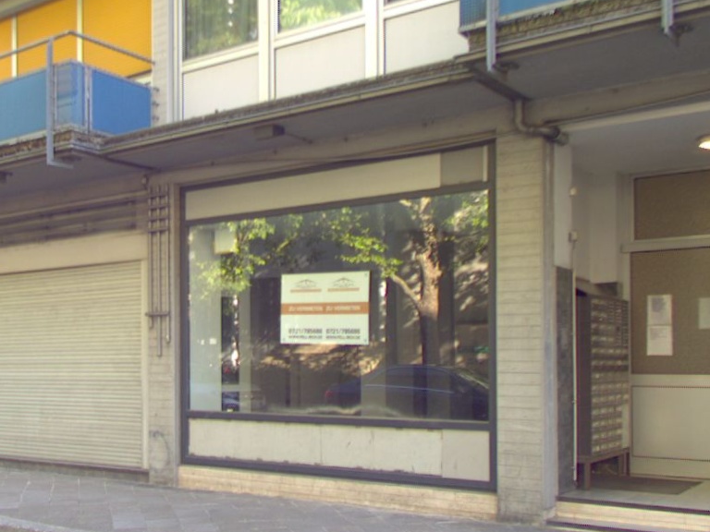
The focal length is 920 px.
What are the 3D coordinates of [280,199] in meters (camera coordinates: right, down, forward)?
(-0.78, -0.68, 9.78)

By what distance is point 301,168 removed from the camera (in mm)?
9705

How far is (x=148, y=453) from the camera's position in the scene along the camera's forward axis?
1036 cm

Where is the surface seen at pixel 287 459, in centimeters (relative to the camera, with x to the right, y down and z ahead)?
(-69, 194, 954)

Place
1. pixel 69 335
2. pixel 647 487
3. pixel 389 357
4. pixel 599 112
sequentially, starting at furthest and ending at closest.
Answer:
pixel 389 357, pixel 69 335, pixel 647 487, pixel 599 112

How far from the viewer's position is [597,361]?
904cm

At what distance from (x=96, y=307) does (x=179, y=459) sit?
2.20 m

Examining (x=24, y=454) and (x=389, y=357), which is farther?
(x=389, y=357)

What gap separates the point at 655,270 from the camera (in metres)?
10.4

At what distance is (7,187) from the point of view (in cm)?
1091

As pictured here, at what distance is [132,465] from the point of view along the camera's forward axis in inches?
414

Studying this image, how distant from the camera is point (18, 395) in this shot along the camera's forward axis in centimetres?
1151

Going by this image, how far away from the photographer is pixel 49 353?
36.9 ft

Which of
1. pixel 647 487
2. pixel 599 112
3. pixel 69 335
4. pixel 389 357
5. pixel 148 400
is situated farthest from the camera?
pixel 389 357

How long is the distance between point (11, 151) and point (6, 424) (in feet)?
12.6

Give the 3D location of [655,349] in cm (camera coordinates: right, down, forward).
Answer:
(297, 86, 1036)

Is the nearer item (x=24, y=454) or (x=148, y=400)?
(x=148, y=400)

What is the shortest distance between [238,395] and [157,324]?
189 cm

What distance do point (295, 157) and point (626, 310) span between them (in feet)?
12.4

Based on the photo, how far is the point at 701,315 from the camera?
403 inches

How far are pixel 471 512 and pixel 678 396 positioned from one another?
112 inches

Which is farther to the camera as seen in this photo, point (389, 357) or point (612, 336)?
point (389, 357)

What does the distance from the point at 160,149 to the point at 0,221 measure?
3.47 metres
